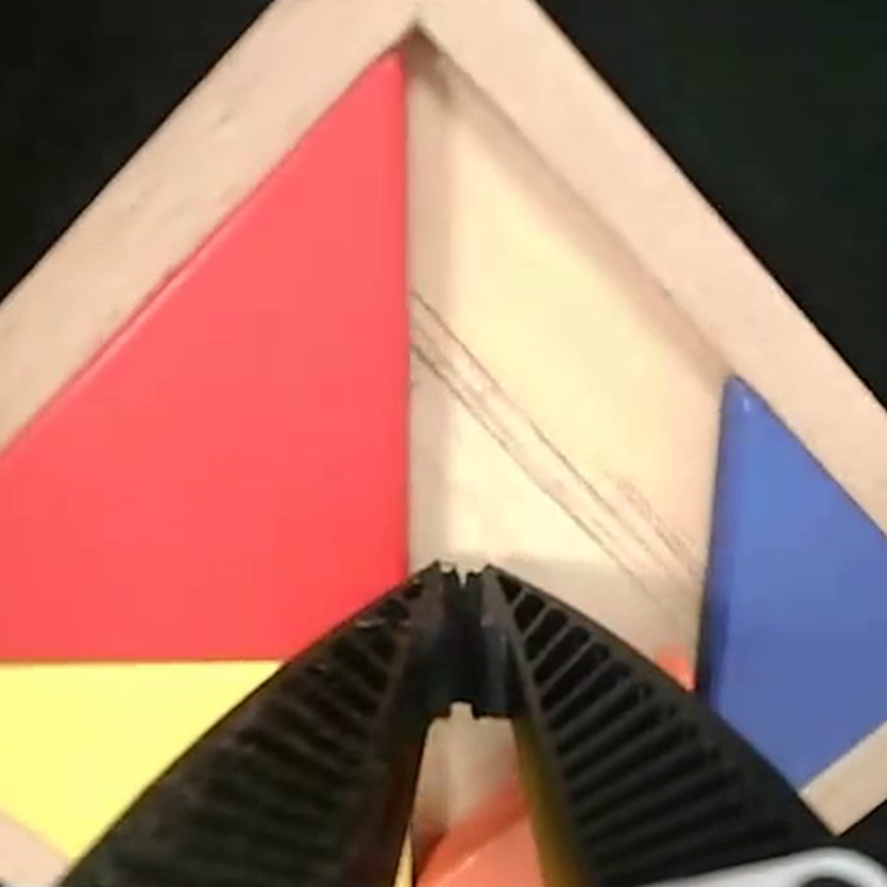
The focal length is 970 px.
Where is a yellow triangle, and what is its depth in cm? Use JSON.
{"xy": [58, 725], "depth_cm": 12.4}
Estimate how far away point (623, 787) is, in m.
0.091
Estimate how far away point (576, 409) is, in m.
0.122
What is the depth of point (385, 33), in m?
0.105
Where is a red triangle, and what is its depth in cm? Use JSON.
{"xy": [187, 441], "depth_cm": 11.6}
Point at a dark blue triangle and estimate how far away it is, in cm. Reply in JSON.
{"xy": [815, 588], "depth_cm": 12.6}
